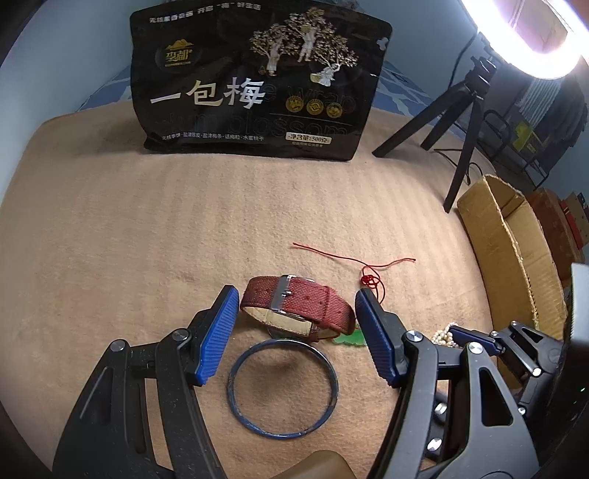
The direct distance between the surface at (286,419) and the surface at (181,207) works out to 177 mm.
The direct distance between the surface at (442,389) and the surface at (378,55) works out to 305 mm.
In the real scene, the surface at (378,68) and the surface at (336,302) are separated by 210 mm, point to point.
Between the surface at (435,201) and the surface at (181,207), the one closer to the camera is the surface at (181,207).
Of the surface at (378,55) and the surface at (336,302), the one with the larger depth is the surface at (378,55).
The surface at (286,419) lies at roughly 107 mm from the camera.
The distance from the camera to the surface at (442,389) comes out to 127 mm.
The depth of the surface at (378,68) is 166 mm.
